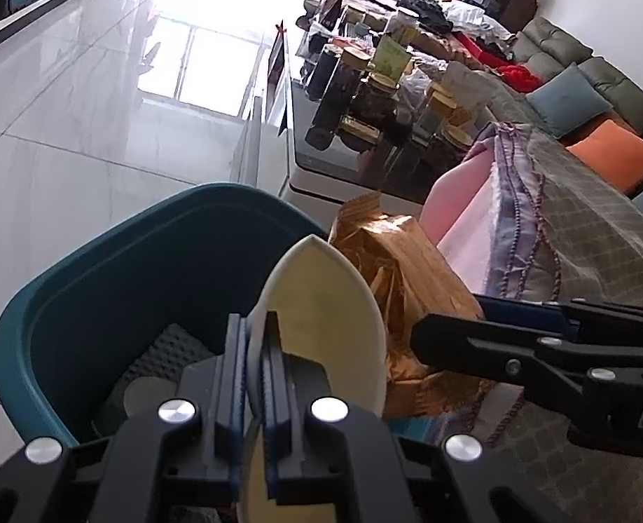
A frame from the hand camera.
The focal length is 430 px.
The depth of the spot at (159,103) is 148.3 cm.
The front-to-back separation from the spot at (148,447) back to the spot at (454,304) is 9.7 cm.
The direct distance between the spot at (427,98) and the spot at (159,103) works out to 102.3 cm.
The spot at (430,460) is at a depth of 7.9 cm.
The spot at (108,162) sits 117.1 cm from the camera.
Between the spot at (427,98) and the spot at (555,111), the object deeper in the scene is the spot at (555,111).
